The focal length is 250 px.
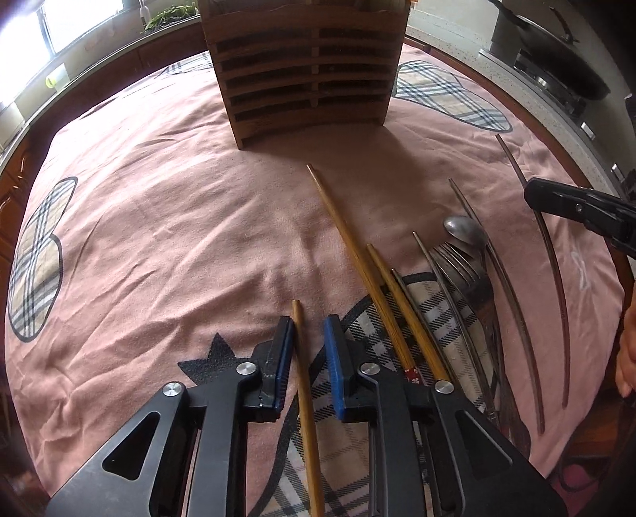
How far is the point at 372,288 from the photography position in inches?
5.01

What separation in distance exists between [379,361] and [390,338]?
14 millimetres

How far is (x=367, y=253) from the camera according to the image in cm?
14.0

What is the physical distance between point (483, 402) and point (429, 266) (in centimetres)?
9.6

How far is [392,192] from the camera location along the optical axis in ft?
0.528

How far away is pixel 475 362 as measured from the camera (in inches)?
4.39

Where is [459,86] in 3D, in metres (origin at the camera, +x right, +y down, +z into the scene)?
(0.241, -0.273, 0.253)

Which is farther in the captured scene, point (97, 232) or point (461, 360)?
point (97, 232)

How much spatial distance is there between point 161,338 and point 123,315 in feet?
0.116

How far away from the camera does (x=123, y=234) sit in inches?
5.81

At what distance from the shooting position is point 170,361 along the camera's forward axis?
11.1cm

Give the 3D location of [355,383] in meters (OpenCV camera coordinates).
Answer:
(0.016, 0.039, 0.071)

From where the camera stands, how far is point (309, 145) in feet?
0.598

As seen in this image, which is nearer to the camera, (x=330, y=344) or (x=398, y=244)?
(x=330, y=344)

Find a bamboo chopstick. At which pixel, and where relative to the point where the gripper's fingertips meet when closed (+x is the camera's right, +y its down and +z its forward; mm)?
[304, 382], offset (-1, 25, -20)

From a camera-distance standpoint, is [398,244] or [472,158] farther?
[472,158]

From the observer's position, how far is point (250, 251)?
14.2 cm

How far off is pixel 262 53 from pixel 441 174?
16.4 cm
